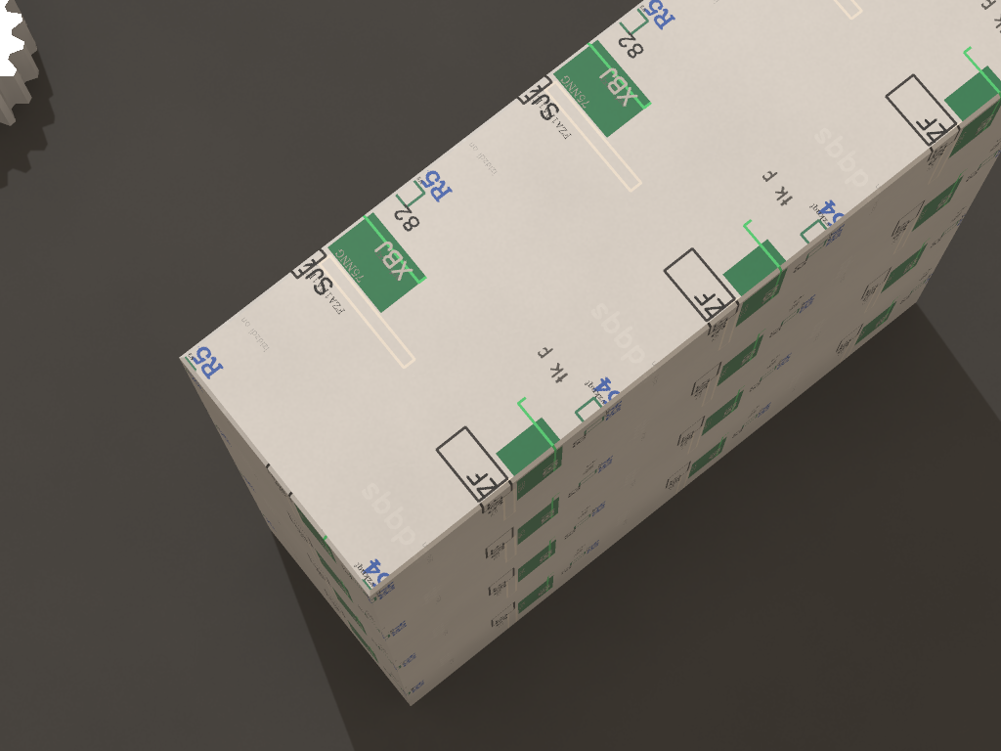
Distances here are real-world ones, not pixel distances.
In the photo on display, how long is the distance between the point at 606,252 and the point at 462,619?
0.135m

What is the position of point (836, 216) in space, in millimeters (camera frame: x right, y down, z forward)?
(63, -30, 538)

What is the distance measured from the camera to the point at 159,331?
0.738 metres

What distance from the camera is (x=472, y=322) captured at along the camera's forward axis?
534 millimetres

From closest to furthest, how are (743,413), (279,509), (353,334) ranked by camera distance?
(353,334) → (279,509) → (743,413)

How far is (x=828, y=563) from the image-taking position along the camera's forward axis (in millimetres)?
724

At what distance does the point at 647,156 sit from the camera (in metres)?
0.541

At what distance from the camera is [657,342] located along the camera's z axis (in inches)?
20.98

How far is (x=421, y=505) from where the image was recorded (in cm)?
52.7

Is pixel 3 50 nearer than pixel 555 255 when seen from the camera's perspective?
No

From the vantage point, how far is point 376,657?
2.269ft

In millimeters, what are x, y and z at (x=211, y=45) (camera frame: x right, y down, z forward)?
(-76, -87, 755)

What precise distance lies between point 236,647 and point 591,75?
0.232 metres

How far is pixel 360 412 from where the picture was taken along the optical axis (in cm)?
53.0

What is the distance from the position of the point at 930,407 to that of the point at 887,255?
118 mm

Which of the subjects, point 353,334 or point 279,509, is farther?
point 279,509

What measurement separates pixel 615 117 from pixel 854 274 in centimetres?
9.2
